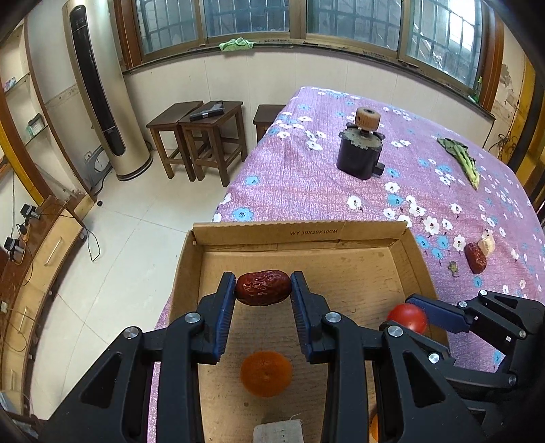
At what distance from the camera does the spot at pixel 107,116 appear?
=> Approx. 105.4 centimeters
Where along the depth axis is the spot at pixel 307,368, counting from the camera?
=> Approx. 12.7 centimeters
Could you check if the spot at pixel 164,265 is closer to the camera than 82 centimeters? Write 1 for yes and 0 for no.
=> 0
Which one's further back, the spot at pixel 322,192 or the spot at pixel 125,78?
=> The spot at pixel 125,78
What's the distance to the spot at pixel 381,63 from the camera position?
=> Approx. 75.6 centimeters
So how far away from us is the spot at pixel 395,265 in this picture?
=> Approx. 18.0 centimeters
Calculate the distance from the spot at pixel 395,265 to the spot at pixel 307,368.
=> Approx. 13.2 centimeters
